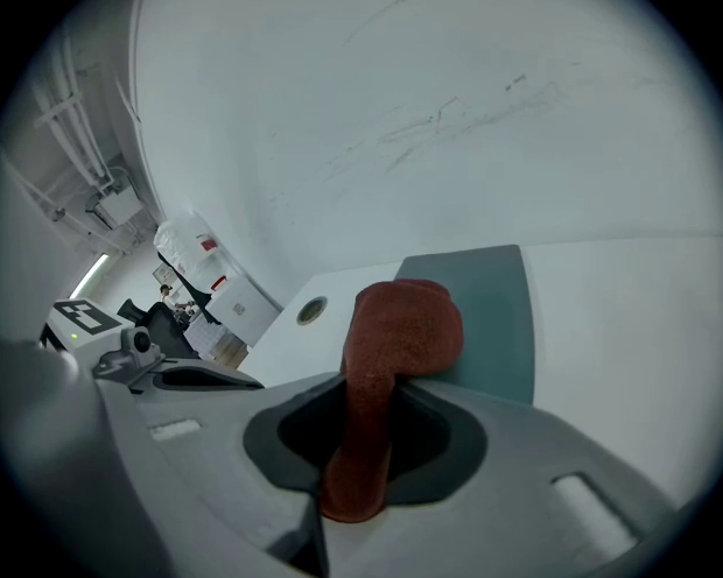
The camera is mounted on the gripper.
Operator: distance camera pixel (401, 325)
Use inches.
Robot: 4.1 in.
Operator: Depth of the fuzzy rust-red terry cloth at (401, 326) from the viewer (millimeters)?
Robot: 103 mm.
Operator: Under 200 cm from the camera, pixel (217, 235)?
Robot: Yes.
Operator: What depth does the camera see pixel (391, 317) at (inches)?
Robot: 4.2 in.
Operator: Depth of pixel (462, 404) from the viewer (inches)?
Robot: 2.4 in.
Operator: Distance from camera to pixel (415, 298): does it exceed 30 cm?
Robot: No.
